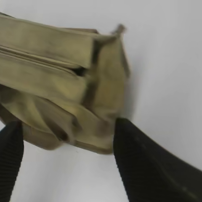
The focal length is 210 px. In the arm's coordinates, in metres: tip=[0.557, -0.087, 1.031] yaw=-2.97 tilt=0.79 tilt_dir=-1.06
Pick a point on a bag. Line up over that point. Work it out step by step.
Bag: at (28, 71)
Spot straight below the gripper: (111, 150)
Gap right in the picture ≈ -0.075 m
Gap up in the picture ≈ 0.086 m
Picture right, in the arm's axes = (cos(yaw), sin(yaw)) = (cos(-2.97), sin(-2.97)) = (-0.985, -0.171)
Picture up, in the arm's axes = (-sin(yaw), cos(yaw)) = (0.171, -0.985)
Move = gap right · picture right + gap up · picture up = -0.075 · (-0.985, -0.171) + 0.086 · (0.171, -0.985) = (0.089, -0.072) m
Goal = tip + move = (0.557, -0.087) + (0.089, -0.072) = (0.646, -0.159) m
Length of the move = √(0.089² + (-0.072)²) = 0.114 m
Lined up to begin with (within 0.02 m)? 0.114 ≥ 0.02, so no
